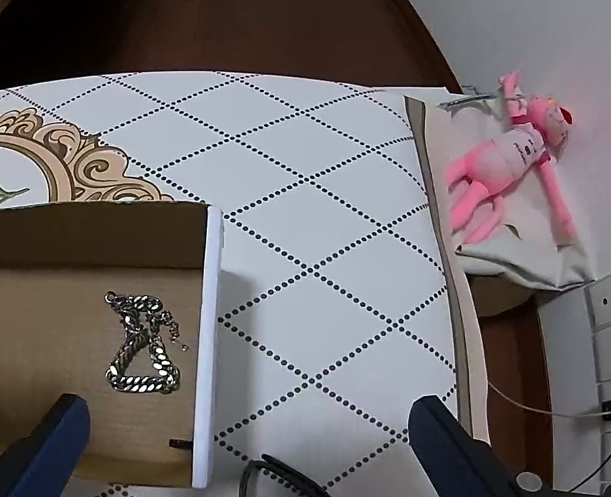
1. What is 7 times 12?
84
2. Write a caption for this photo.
A chunky chain lies in an open box on a patterned tabletop, with a plush toy off to the side.
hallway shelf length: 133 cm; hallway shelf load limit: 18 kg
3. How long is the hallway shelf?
The hallway shelf is 133 cm long.
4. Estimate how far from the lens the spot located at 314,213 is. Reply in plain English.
Around 0.255 meters.
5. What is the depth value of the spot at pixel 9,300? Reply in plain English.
Looks like 0.187 meters.
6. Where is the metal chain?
In the open cardboard box
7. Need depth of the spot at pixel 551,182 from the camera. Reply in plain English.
I'd say 0.593 meters.
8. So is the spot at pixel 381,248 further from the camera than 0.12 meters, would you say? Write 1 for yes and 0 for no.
1
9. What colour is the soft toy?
Pink
